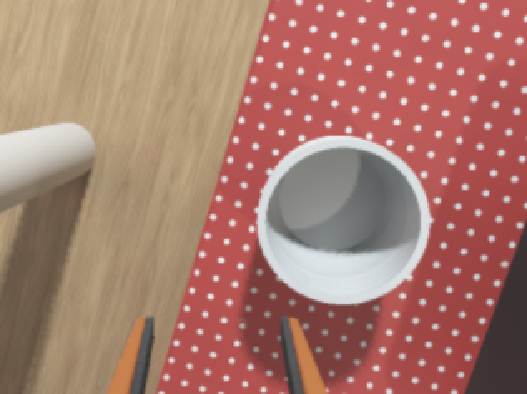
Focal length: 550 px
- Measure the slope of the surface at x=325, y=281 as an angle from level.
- 87°
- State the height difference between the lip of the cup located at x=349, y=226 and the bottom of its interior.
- 37 millimeters
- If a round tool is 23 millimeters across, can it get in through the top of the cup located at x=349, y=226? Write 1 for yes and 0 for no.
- 1
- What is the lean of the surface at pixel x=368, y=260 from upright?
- 9°
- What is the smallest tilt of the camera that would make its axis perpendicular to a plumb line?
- 78°
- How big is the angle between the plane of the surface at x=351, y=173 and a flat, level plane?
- 0°
